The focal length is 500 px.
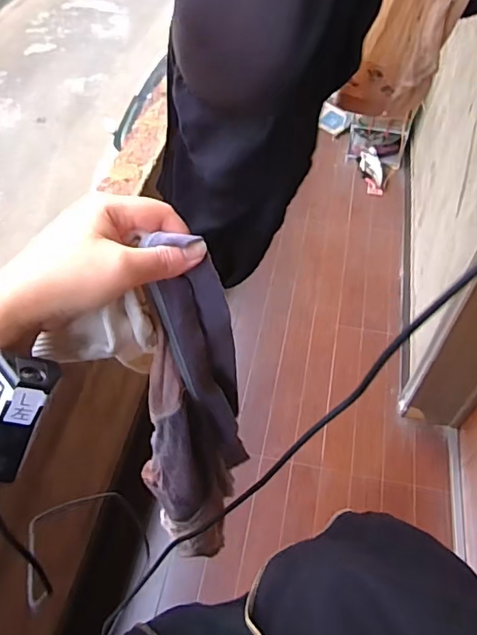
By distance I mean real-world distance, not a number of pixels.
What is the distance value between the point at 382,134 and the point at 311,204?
1.828 feet

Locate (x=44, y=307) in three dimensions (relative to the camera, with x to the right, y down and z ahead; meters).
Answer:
(-0.105, -0.005, 0.274)

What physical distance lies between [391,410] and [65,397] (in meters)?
1.13

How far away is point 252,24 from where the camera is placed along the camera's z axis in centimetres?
27.9

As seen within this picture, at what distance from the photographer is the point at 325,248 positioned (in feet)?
7.44

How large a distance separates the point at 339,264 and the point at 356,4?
1989mm

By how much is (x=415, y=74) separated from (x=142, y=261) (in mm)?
266

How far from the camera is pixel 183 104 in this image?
365 mm

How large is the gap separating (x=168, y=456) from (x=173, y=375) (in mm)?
97

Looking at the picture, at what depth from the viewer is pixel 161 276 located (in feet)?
0.97

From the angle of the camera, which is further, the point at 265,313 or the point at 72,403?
the point at 265,313

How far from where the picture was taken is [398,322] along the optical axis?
1955mm

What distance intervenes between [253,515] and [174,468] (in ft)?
4.06

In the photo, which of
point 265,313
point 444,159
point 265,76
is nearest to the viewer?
point 265,76

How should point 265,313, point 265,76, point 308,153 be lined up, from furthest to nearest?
point 265,313
point 308,153
point 265,76

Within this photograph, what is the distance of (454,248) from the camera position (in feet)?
4.78

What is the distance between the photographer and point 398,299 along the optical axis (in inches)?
81.53

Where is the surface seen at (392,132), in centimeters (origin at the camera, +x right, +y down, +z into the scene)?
(76.7, -92.0, 251.7)

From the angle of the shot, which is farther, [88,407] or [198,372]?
[88,407]

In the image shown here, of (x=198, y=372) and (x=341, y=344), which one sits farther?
(x=341, y=344)

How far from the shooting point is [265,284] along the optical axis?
6.903ft

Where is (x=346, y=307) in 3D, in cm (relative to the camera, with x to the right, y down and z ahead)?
(44.3, -3.9, 206.1)

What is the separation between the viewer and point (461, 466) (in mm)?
1625
